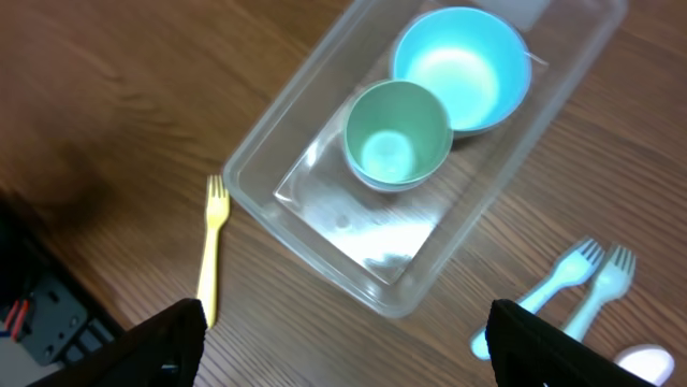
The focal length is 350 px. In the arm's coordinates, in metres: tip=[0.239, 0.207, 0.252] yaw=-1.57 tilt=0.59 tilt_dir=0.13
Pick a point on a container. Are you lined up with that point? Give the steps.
Container: at (378, 240)
Where the gripper would land: (364, 267)
Gap right in the image: about 0.015 m
Gap up in the image: about 0.028 m
Image right, in the arm's axes = (cos(yaw), sin(yaw)) = (cos(-1.57), sin(-1.57)) = (0.001, -1.000)
Image up, in the arm's axes = (-sin(yaw), cos(yaw)) = (1.000, 0.001)
Move = gap right * image right + gap up * image up = 0.015 * (0.001, -1.000) + 0.028 * (1.000, 0.001) = (0.028, -0.015) m
Target = tip + move = (0.239, 0.207) + (0.028, -0.015) = (0.267, 0.192) m
Distance to move = sqrt(0.028^2 + (-0.015)^2) = 0.032 m
Lined up (within 0.02 m)? 0.032 >= 0.02, so no
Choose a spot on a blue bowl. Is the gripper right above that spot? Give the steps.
Blue bowl: at (462, 55)
Where the gripper would land: (364, 267)
Gap right in the image: about 0.102 m
Gap up in the image: about 0.216 m
Image right, in the arm's axes = (cos(yaw), sin(yaw)) = (cos(-1.57), sin(-1.57)) = (0.001, -1.000)
Image up, in the arm's axes = (-sin(yaw), cos(yaw)) = (1.000, 0.001)
Move = gap right * image right + gap up * image up = 0.102 * (0.001, -1.000) + 0.216 * (1.000, 0.001) = (0.216, -0.102) m
Target = tip + move = (0.239, 0.207) + (0.216, -0.102) = (0.455, 0.105) m
Distance to move = sqrt(0.216^2 + (-0.102)^2) = 0.239 m
Lined up (within 0.02 m)? 0.239 >= 0.02, so no
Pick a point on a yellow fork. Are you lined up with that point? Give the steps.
Yellow fork: at (218, 208)
Where the gripper would land: (364, 267)
Gap right in the image: about -0.158 m
Gap up in the image: about 0.061 m
Image right, in the arm's axes = (cos(yaw), sin(yaw)) = (cos(-1.57), sin(-1.57)) = (0.001, -1.000)
Image up, in the arm's axes = (-sin(yaw), cos(yaw)) = (1.000, 0.001)
Move = gap right * image right + gap up * image up = -0.158 * (0.001, -1.000) + 0.061 * (1.000, 0.001) = (0.061, 0.158) m
Target = tip + move = (0.239, 0.207) + (0.061, 0.158) = (0.300, 0.365) m
Distance to move = sqrt(0.061^2 + 0.158^2) = 0.169 m
Lined up (within 0.02 m)? 0.169 >= 0.02, so no
